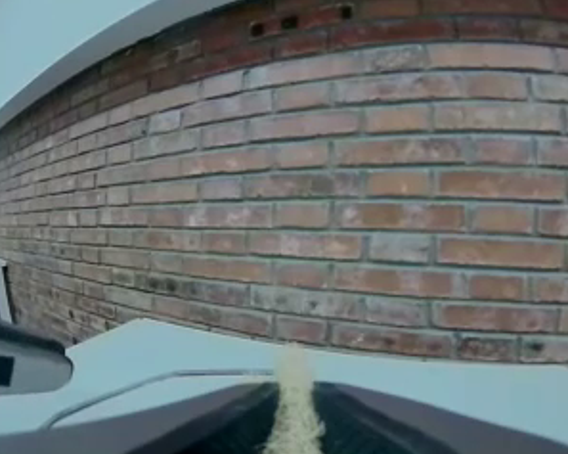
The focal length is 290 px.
(1) Distance of the spot at (87, 318) from the lens?
Solution: Roughly 87.5 centimeters.
(2) Distance of the spot at (521, 364) from the lens?
Solution: Roughly 40.5 centimeters.
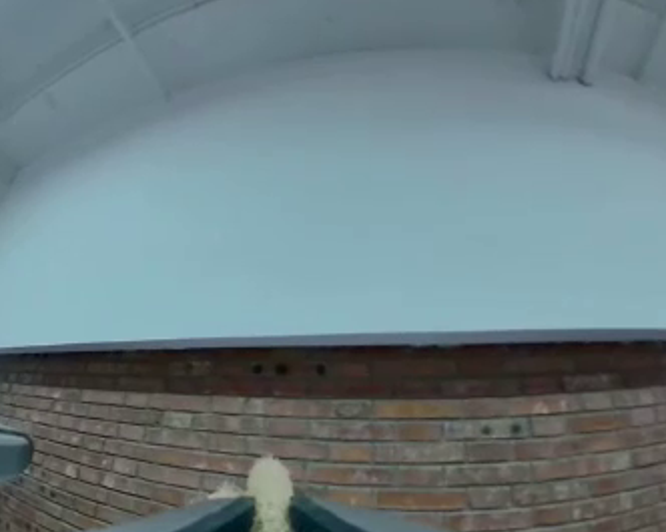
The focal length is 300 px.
(3) Distance of the spot at (9, 193) from the lens?
Solution: Roughly 165.4 centimeters.
(4) Distance of the spot at (267, 308) from the lens?
Solution: Roughly 79.4 centimeters.
